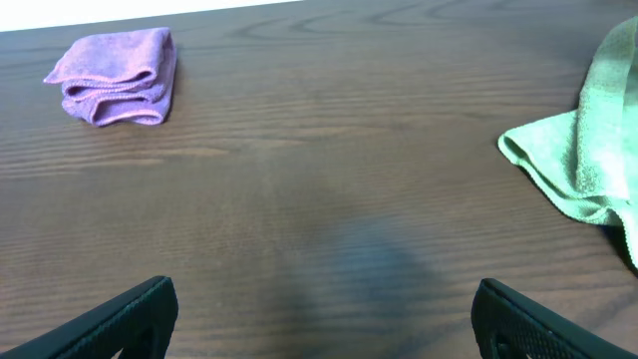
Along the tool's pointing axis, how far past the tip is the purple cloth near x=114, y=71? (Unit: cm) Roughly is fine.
28
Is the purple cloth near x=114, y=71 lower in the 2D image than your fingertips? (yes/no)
No
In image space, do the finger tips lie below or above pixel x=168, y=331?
Above
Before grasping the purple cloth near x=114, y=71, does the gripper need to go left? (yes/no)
Yes
